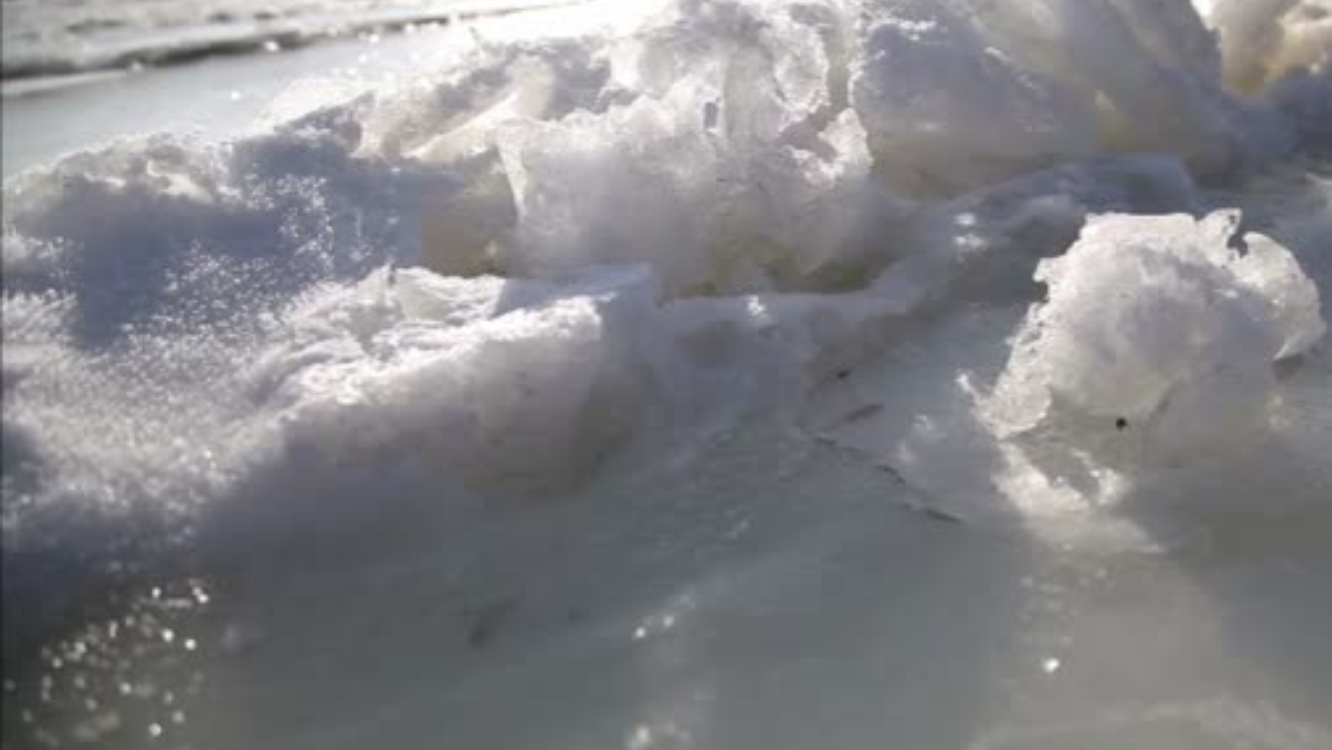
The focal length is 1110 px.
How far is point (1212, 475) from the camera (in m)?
0.641
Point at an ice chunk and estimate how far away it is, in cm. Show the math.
Location: (1025, 64)
Edges: (851, 48), (1220, 85)
Apparent span = √((1220 - 851)² + (85 - 48)²) = 371 px
Real span ≈ 38.0 cm
Depth = focal length · real span / apparent span = 1110 · 38.0 / 371 = 113.7 cm
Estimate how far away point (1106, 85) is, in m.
1.163
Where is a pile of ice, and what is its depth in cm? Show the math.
Location: (1159, 332)
Edges: (1001, 377), (1314, 290)
Apparent span = √((1314 - 1001)² + (377 - 290)²) = 325 px
Real span ≈ 20.0 cm
Depth = focal length · real span / apparent span = 1110 · 20.0 / 325 = 68.3 cm
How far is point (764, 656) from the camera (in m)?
0.551
